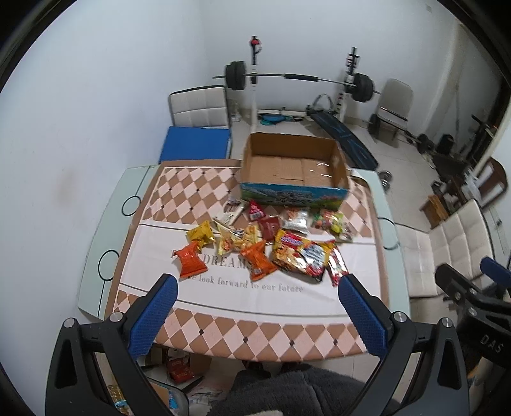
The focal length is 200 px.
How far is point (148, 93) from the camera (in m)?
0.826
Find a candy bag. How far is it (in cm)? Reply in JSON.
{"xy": [328, 221], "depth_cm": 60.3}
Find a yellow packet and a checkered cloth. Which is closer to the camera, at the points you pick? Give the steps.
Yellow packet: pixel (200, 235), depth ≈ 56.4 cm
Checkered cloth: pixel (224, 333), depth ≈ 45.4 cm
Depths: 45.4 < 56.4
Closer to the camera: checkered cloth
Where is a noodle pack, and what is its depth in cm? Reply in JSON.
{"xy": [302, 254], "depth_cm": 52.6}
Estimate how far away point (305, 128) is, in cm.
210.6
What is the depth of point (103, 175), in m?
0.645
